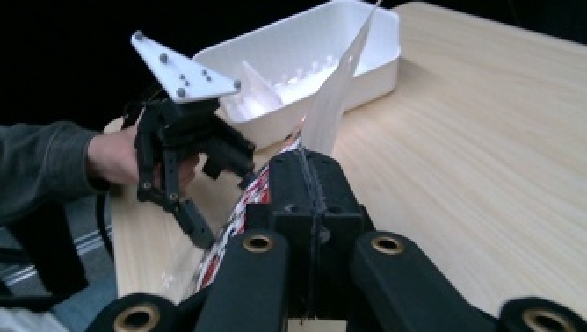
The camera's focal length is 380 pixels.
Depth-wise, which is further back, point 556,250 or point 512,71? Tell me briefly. Point 512,71 sits farther back.
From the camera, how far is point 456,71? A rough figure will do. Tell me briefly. Roughly 19 inches.
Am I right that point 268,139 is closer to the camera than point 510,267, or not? No
